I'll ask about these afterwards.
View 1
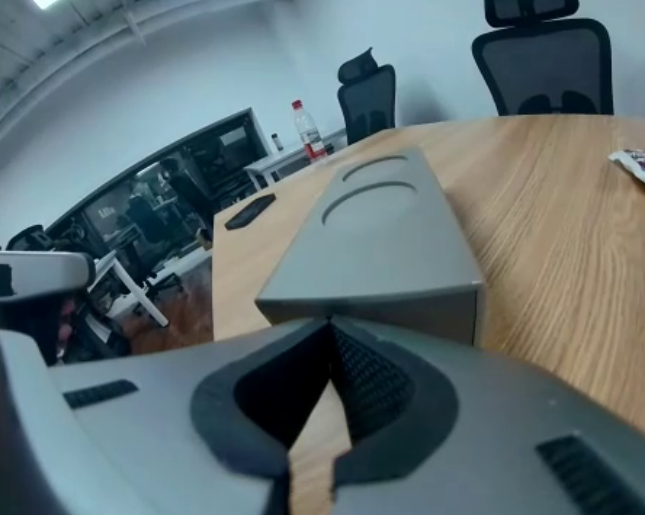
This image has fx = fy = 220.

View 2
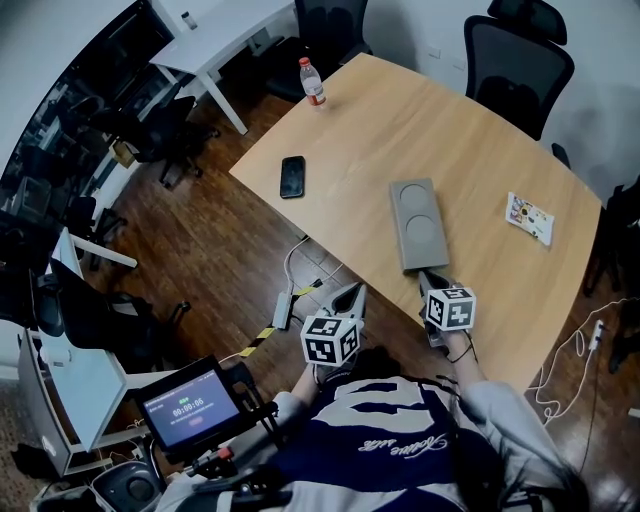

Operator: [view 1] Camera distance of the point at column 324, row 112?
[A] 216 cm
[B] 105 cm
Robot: A
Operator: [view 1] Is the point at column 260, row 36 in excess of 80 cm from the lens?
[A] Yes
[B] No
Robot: A
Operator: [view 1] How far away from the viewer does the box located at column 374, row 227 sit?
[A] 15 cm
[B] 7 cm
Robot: A
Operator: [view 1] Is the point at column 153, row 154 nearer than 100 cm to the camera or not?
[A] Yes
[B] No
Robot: B
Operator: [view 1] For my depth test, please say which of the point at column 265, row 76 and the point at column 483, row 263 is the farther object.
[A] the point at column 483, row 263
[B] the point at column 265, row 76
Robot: B
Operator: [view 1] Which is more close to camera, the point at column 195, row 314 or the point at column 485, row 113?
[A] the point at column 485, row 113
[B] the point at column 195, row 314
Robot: A
